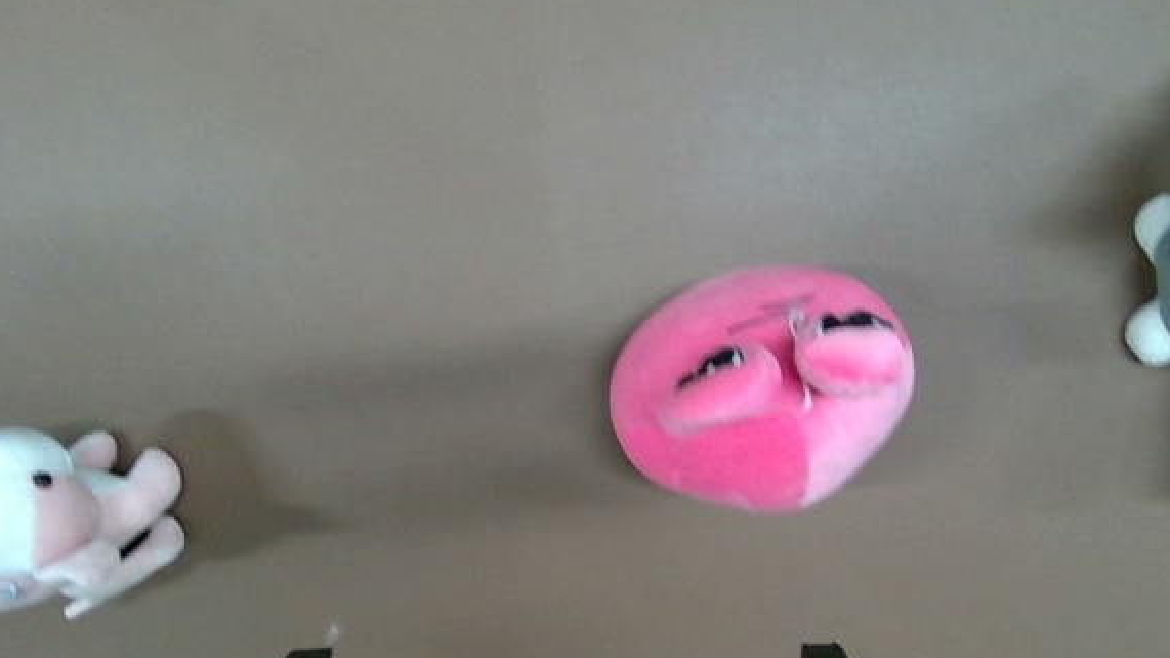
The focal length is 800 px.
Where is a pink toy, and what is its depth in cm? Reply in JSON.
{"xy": [763, 386], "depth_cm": 38.0}
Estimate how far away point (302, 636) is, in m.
0.641
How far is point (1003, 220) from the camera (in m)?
0.537
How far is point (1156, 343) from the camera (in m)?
0.521
